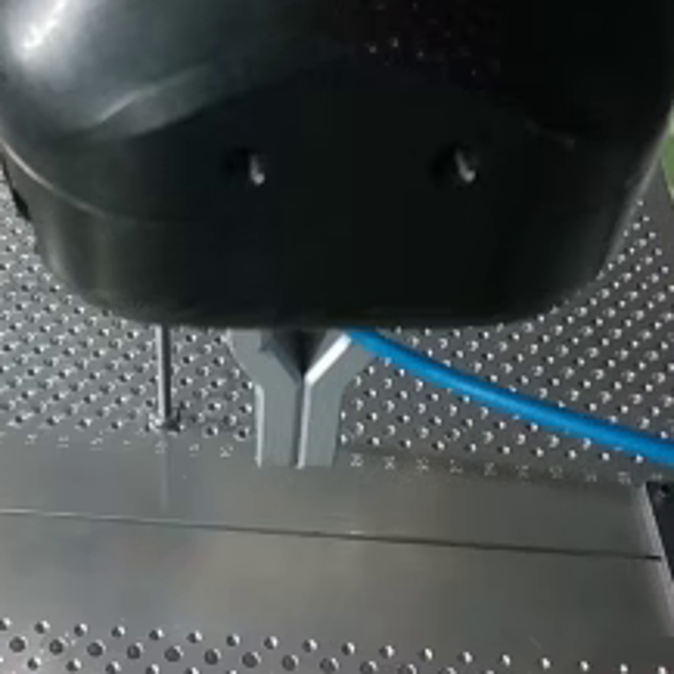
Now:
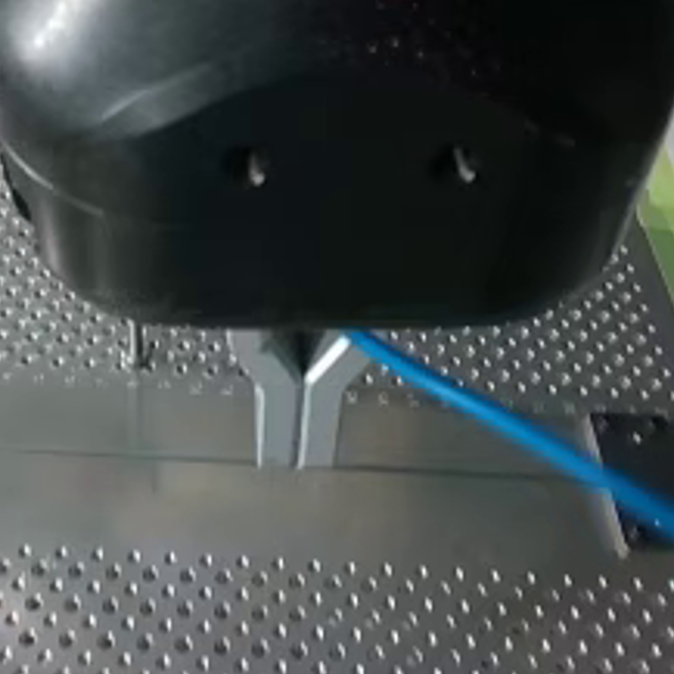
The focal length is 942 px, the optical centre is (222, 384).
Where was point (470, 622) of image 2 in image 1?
out of view
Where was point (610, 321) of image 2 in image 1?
[665, 383]
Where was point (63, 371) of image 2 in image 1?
[90, 432]
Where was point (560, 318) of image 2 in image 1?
[613, 379]
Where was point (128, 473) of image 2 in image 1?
[154, 543]
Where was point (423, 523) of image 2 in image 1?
[466, 602]
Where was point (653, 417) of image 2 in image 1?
out of view
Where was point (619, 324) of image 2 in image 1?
out of view
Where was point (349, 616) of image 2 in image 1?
out of view
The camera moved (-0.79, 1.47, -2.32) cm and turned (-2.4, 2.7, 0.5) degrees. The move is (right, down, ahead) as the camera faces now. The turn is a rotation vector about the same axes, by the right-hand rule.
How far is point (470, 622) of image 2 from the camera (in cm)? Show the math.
Same point in image 1: out of view, so can't triangulate
Estimated depth ≈ 50.6 cm
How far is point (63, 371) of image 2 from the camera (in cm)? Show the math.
Same point in image 1: (90, 432)
Lens distortion: small
Without the rotation = (90, 432) rotated by (2.4, -2.7, -0.5) degrees = (45, 394)
Shift in y = 394 − 371 = 23 px
Pixels from centre = 394 − 384 = 10 px
Depth = (focal length × move down − pixels from centre × move ahead) ÷ shift = (942 × 1.47 − 10 × (-2.32)) ÷ 23 = (1384.74 − (-23.2)) ÷ 23 = 1407.94 ÷ 23 = 61.2 cm
